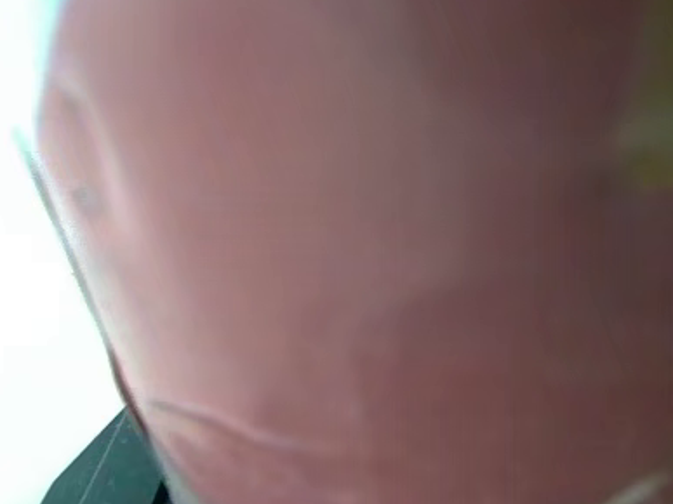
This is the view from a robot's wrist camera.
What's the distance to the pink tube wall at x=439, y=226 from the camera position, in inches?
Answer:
About 1.9 inches
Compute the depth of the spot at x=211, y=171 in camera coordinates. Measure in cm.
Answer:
About 5.5 centimetres
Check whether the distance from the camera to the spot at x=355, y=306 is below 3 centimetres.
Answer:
No
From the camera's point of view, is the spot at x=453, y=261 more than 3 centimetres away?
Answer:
Yes
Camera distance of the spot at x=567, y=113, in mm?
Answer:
About 45 millimetres
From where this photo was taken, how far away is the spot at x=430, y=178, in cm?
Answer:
About 4.8 centimetres
